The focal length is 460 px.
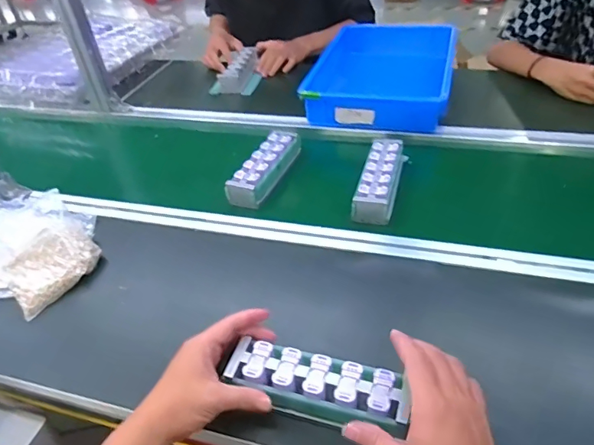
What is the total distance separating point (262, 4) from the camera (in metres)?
1.415

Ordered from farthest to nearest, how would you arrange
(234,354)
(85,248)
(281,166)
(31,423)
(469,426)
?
(281,166) → (85,248) → (31,423) → (234,354) → (469,426)

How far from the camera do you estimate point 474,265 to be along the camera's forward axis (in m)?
0.658

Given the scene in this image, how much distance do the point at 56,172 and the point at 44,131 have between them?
108 mm

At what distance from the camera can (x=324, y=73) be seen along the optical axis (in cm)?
113.5

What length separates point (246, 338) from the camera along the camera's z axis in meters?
0.518

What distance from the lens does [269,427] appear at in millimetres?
498

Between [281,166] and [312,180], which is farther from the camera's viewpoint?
[312,180]

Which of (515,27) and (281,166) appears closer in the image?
(281,166)

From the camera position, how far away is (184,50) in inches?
57.65

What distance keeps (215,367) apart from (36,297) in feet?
1.021

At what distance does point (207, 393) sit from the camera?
45.9 centimetres

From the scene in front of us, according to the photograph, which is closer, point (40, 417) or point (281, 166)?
point (40, 417)

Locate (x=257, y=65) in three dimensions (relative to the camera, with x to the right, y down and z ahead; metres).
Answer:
(-0.105, -0.419, 1.236)

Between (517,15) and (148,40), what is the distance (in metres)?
1.029

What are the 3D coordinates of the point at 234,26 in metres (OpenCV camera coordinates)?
(-0.203, -0.639, 1.511)

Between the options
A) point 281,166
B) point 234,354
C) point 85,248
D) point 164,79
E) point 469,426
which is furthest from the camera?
point 164,79

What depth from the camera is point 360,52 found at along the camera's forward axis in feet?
4.024

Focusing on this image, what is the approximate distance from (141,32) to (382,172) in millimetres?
1012

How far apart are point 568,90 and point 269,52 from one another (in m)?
0.728

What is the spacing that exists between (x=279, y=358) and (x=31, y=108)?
3.522 feet

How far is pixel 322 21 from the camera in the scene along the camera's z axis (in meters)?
1.424

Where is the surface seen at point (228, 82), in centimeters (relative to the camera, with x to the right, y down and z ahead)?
(-17.1, -35.0, 116.1)
